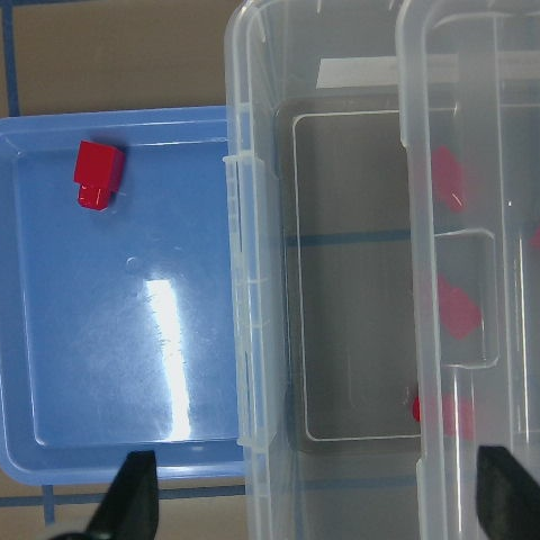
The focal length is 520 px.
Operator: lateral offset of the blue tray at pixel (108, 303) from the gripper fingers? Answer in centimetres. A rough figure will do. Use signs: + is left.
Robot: 17
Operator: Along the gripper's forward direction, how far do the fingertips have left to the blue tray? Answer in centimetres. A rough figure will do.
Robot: 34
